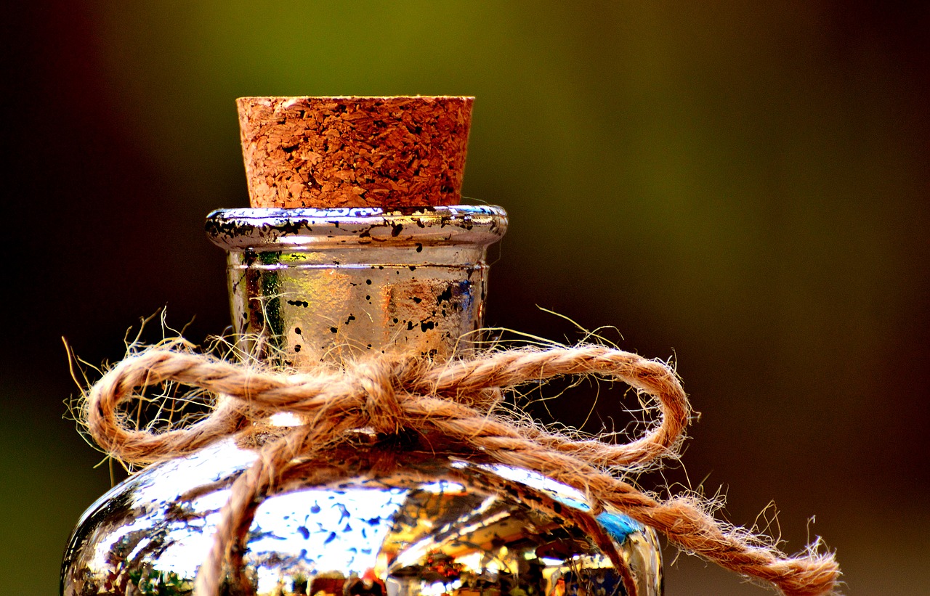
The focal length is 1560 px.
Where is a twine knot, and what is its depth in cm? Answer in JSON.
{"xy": [447, 417], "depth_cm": 16.3}
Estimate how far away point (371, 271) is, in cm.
16.6
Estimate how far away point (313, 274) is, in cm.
16.7
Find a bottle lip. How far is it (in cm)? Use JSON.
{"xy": [355, 227], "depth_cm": 16.3}
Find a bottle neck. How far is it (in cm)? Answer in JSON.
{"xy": [357, 281], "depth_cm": 16.7}
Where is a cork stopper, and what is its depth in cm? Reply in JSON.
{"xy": [354, 149], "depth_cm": 16.9}
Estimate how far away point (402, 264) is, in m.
0.167
